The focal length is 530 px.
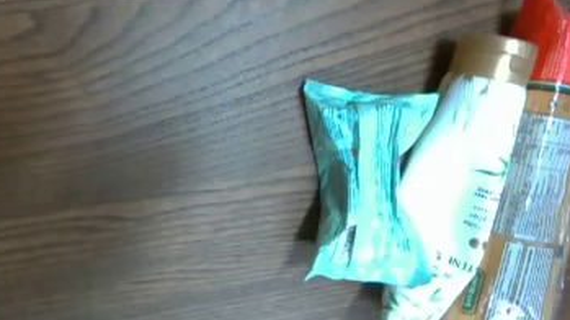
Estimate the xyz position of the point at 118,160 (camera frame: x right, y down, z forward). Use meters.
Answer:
(-0.106, 0.000, 0.329)

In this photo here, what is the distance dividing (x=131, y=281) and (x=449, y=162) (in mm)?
221

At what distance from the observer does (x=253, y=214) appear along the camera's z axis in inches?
14.09

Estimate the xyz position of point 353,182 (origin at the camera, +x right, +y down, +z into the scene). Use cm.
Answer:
(4.1, 1.4, 33.4)

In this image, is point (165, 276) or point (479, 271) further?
point (479, 271)

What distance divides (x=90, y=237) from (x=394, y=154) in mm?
199

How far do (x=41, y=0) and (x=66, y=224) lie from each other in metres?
0.139

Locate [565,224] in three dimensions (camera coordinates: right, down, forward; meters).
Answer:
(0.182, 0.043, 0.371)

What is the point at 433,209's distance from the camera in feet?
1.170

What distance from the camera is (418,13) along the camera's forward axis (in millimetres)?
373

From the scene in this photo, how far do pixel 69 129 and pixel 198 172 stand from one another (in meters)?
0.086

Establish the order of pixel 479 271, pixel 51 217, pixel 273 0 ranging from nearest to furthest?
pixel 51 217
pixel 273 0
pixel 479 271

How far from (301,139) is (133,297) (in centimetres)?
15.4

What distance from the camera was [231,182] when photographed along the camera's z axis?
1.151 feet

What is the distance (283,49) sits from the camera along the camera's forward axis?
350 millimetres

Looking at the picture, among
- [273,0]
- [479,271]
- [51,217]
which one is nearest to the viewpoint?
[51,217]

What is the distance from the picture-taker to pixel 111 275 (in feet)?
1.103

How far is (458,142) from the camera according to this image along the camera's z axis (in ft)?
1.156

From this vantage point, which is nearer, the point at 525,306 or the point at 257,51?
the point at 257,51

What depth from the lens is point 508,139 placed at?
0.352 meters

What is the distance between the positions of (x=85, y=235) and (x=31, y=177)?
50 mm

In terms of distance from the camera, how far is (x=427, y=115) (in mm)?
347
